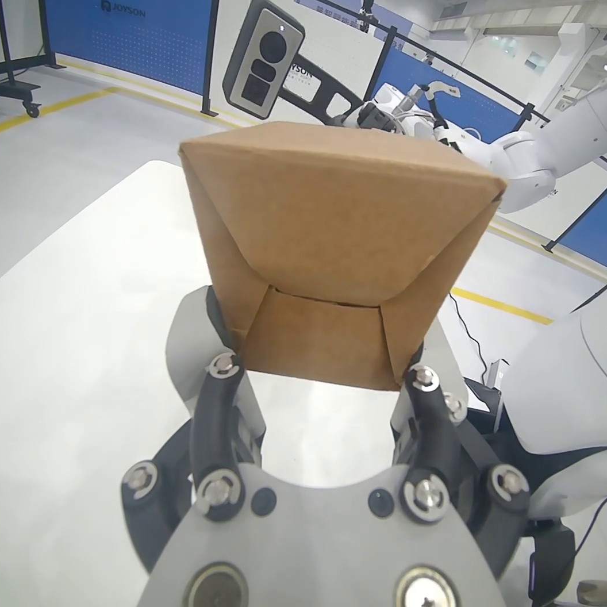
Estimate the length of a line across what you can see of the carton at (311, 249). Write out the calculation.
Actual size ≈ 7.9 cm
Endpoints: (200, 232), (459, 273)
Size in the image = √((459 - 200)² + (273 - 232)²) = 262 px
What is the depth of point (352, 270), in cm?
8.1
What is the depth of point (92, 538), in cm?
20.3
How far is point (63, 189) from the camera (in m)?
1.290
